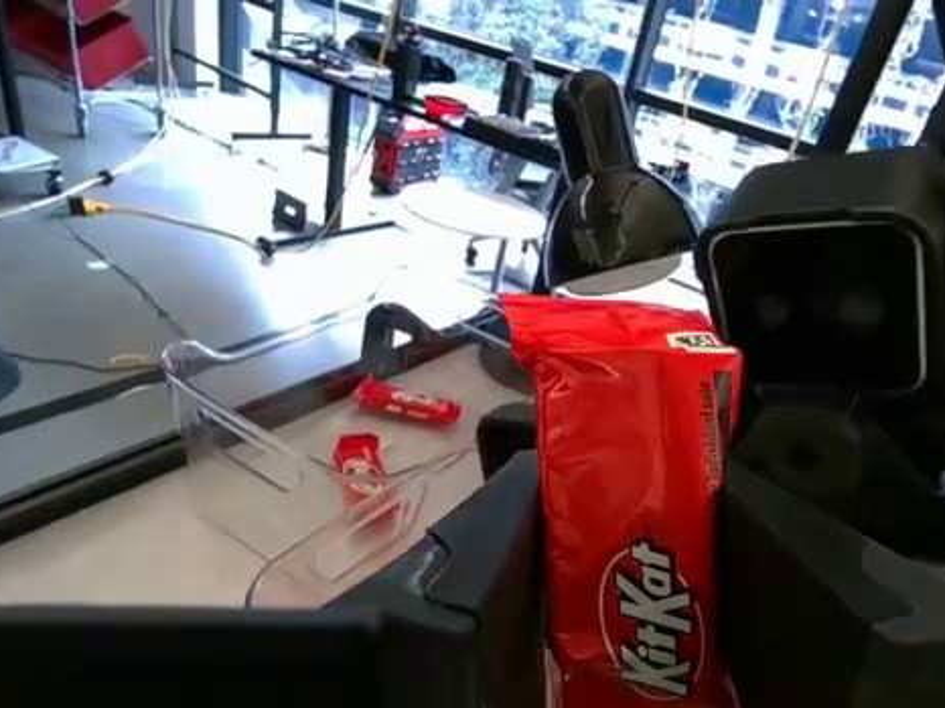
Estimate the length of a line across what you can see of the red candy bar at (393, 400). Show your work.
Physical size ≈ 8.6 cm
Edge pixels: (358, 390), (457, 419)
Size in the image = √((457 − 358)² + (419 − 390)²) = 103 px
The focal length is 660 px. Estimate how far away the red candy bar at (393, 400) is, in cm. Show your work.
Distance from the camera = focal length × physical size / size in the image = 660 × 8.6 / 103 = 55.1 cm
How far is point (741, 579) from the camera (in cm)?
8.3
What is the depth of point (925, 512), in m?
0.134
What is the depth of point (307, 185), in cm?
357.1
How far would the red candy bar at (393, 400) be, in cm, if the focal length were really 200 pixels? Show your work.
Distance from the camera = focal length × physical size / size in the image = 200 × 8.6 / 103 = 16.7 cm
